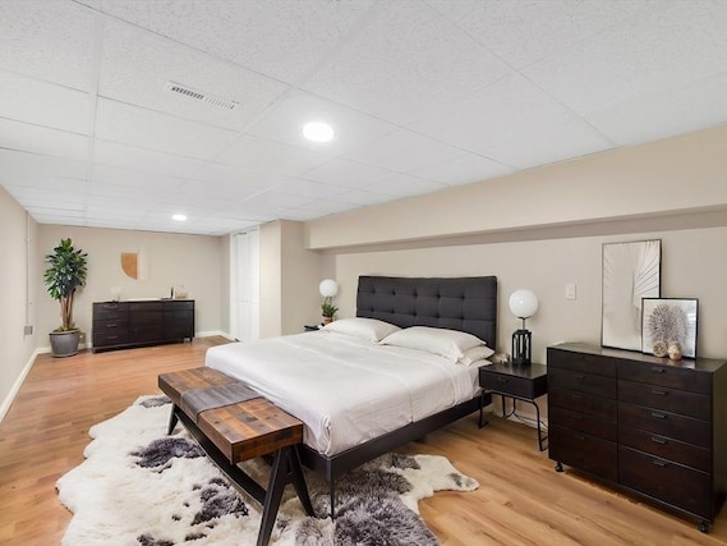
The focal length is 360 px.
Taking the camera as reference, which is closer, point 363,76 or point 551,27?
point 551,27

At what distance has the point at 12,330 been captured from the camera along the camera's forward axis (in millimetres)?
4208

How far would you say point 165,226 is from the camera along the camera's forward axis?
22.1ft

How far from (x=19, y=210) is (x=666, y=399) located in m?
6.75

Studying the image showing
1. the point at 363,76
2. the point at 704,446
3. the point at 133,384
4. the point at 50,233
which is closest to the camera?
the point at 363,76

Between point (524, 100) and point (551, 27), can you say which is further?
point (524, 100)

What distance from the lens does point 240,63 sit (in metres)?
1.51

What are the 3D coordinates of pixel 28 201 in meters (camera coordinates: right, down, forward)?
(-3.90, -0.84, 4.45)

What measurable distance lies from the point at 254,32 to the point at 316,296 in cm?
478

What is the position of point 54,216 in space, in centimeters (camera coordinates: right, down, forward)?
(-461, -84, 568)

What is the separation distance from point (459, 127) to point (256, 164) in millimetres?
1586

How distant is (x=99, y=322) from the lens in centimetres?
656

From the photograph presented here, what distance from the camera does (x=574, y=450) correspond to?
2424mm

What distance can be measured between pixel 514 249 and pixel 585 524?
216 cm

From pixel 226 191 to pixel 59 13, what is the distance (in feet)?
8.39

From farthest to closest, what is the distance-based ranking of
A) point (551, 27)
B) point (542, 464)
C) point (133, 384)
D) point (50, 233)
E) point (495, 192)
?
point (50, 233) → point (133, 384) → point (495, 192) → point (542, 464) → point (551, 27)

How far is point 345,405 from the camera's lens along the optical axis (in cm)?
220

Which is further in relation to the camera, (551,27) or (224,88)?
(224,88)

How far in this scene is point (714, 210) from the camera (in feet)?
7.24

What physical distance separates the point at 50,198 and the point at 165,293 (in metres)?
3.65

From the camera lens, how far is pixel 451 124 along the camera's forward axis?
6.82 feet

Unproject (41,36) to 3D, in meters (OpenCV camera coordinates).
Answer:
(-1.16, -0.85, 1.37)

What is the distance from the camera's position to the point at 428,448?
2885 millimetres
